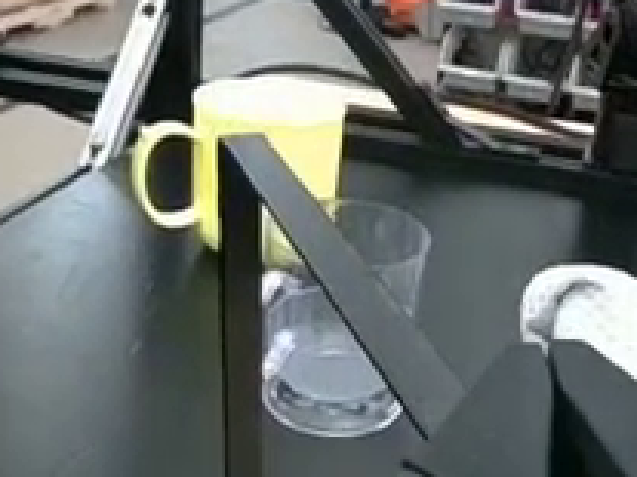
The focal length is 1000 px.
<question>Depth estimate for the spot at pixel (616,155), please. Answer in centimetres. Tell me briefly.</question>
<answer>About 72.0 centimeters from the camera.</answer>
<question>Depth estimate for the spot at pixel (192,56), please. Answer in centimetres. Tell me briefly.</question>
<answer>About 79.1 centimeters from the camera.</answer>
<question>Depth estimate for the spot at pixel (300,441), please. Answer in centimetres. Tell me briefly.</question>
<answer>About 43.3 centimeters from the camera.</answer>
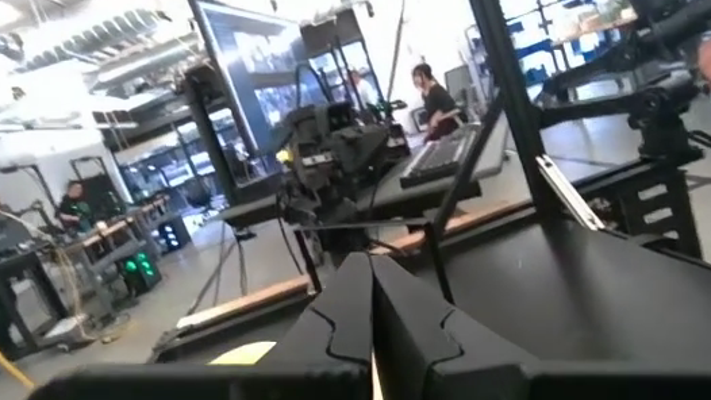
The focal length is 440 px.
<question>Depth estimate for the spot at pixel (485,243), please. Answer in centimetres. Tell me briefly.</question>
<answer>About 76.3 centimeters from the camera.</answer>
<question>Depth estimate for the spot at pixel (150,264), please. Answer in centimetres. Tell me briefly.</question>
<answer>About 468.3 centimeters from the camera.</answer>
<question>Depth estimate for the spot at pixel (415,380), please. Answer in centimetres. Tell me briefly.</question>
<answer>About 6.8 centimeters from the camera.</answer>
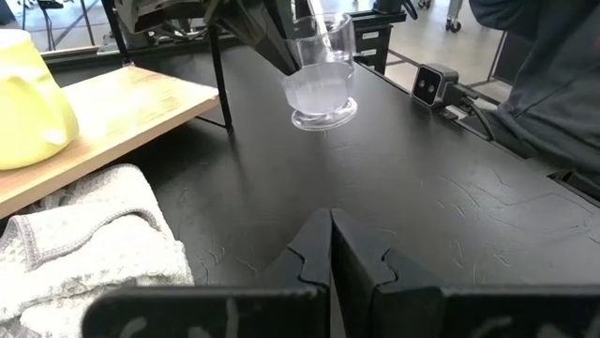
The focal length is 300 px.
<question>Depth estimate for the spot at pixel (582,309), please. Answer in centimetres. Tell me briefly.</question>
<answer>About 3.6 centimeters from the camera.</answer>
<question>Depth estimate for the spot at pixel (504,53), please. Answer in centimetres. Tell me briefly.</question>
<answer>About 238.0 centimeters from the camera.</answer>
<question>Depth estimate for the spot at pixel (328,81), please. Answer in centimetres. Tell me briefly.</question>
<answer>About 24.8 centimeters from the camera.</answer>
